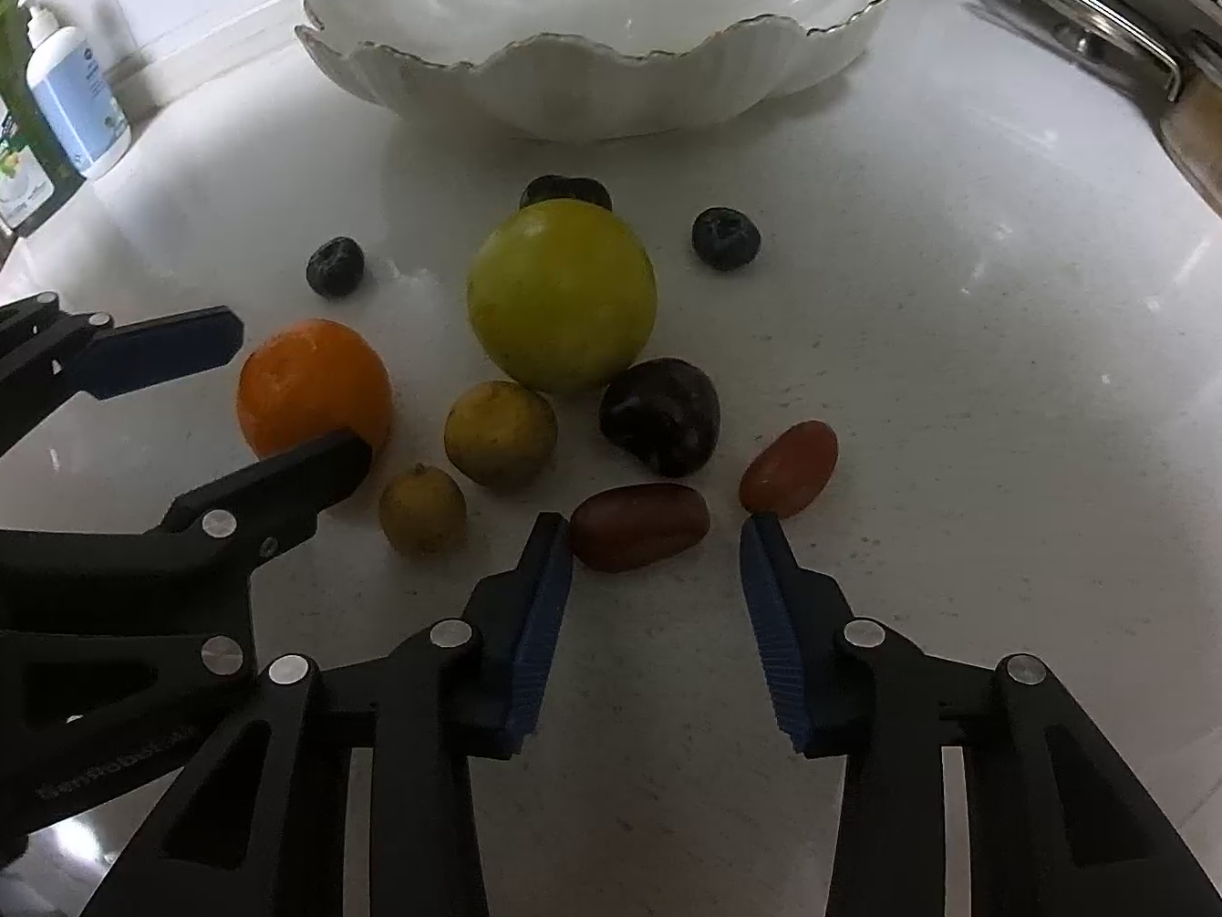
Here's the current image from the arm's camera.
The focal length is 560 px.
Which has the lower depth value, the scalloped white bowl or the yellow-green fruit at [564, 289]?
The yellow-green fruit.
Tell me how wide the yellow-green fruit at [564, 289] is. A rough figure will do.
Approx. 4 centimetres.
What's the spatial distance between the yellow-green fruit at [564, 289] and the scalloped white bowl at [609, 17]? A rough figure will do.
Approx. 24 centimetres.
